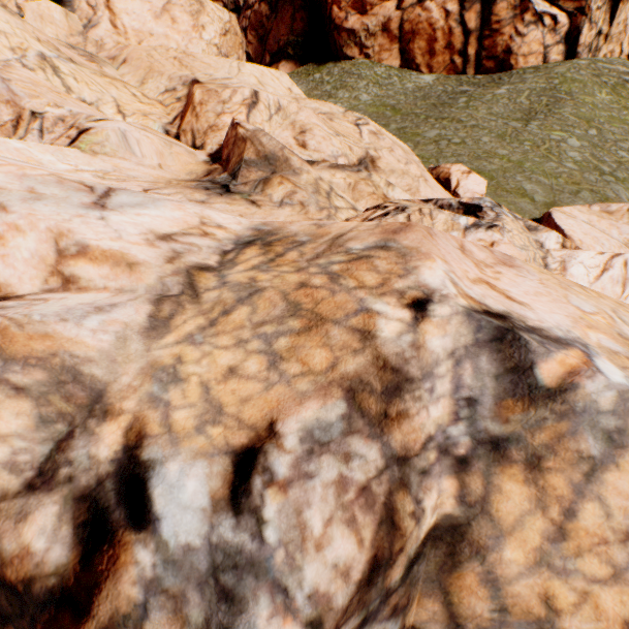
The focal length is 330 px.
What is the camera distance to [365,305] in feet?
10.00

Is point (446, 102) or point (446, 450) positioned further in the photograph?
point (446, 102)

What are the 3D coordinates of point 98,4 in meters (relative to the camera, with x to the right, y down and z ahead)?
(-16.03, -23.00, 24.36)

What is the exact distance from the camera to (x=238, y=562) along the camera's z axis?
6.68ft

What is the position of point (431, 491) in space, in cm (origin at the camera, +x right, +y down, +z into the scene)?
(100, 152, 285)

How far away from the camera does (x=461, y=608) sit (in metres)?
2.83

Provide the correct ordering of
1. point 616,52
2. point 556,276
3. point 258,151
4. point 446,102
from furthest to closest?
point 616,52 → point 446,102 → point 258,151 → point 556,276

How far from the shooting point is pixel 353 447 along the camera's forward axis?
258cm

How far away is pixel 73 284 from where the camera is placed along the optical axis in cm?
354

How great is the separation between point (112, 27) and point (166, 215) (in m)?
31.8

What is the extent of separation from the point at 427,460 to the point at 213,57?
89.6ft

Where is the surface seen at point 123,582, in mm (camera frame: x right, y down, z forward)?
(-1162, 1624, 2014)

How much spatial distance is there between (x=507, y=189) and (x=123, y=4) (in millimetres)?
30474

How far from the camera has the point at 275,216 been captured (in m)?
9.18

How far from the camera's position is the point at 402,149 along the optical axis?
62.4 ft

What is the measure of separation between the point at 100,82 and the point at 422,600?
2188cm

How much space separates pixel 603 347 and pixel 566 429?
1128 mm

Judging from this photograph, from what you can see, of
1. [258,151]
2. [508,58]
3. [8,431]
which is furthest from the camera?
[508,58]

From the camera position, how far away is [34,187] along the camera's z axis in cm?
379

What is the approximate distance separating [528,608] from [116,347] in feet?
13.6

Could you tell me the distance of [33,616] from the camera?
2.00 metres

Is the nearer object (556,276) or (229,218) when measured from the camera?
(229,218)

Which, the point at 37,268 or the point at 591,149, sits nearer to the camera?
the point at 37,268
